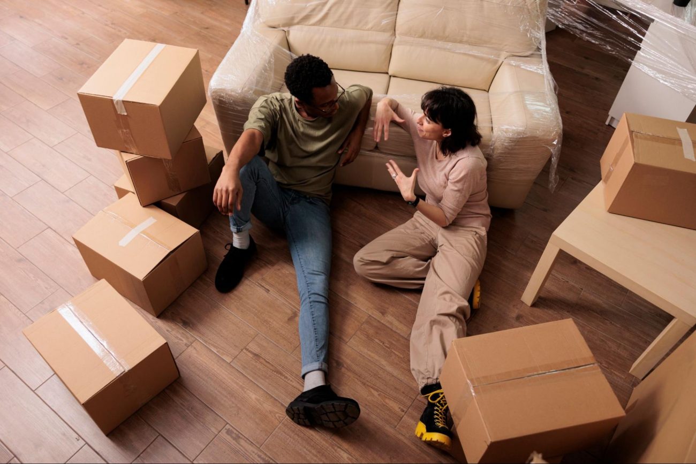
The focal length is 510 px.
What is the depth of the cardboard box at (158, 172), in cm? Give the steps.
Edge pixels: (128, 180), (206, 154)
Actual span: about 29.9 cm
Apparent span = sqrt((206 - 128)^2 + (180 - 154)^2) = 82 px
Distance from the camera = focal length * actual span / apparent span = 510 * 29.9 / 82 = 186.0 cm
